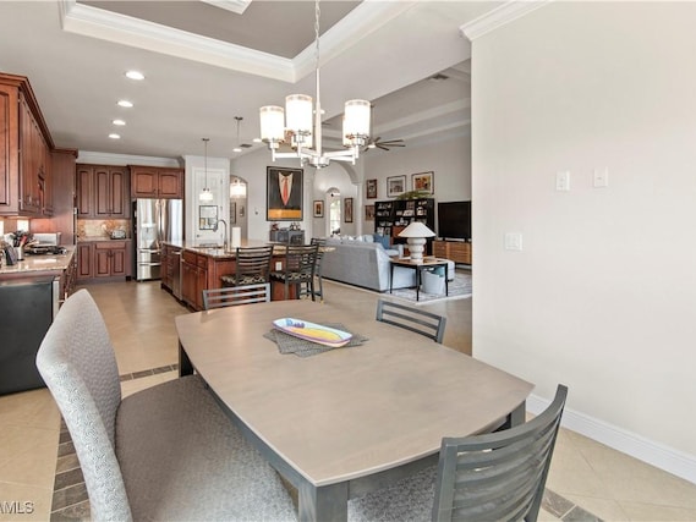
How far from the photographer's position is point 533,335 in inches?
101

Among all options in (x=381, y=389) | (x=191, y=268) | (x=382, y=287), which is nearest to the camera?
(x=381, y=389)

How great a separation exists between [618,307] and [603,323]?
12cm

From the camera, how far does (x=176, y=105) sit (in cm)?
484

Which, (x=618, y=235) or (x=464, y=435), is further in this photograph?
(x=618, y=235)

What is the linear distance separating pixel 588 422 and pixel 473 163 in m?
1.80

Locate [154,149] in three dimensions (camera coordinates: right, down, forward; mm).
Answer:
(-3854, -2217, 7840)

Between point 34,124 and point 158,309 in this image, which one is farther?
point 158,309

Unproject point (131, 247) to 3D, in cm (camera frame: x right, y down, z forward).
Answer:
(-447, -28, 810)

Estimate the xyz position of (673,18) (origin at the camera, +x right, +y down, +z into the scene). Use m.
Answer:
(1.55, -1.15, 1.92)

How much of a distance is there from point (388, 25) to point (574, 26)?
3.93ft

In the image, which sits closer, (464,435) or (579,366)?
(464,435)

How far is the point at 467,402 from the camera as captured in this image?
3.74 ft

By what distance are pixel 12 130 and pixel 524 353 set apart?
4.05 meters

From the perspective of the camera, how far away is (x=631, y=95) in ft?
6.80

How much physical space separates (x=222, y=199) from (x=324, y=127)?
2799mm

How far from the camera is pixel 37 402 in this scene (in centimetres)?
267

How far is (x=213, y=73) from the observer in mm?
3819

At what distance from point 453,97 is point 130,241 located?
22.6 ft

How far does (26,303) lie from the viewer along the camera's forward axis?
2775 millimetres

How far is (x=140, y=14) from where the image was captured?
3.06 m

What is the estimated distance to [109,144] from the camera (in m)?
7.29

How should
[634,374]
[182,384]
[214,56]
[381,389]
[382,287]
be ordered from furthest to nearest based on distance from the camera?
[382,287], [214,56], [634,374], [182,384], [381,389]
